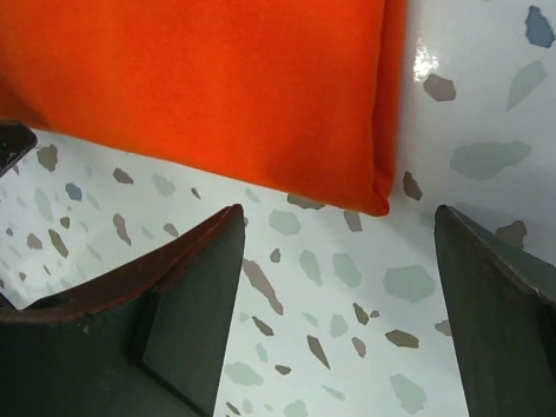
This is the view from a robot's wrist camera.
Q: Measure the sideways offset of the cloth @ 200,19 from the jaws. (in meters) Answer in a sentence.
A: The lateral shift required before the jaws line up with the cloth @ 200,19 is 0.046m left.
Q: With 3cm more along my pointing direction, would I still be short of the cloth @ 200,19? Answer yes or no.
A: yes
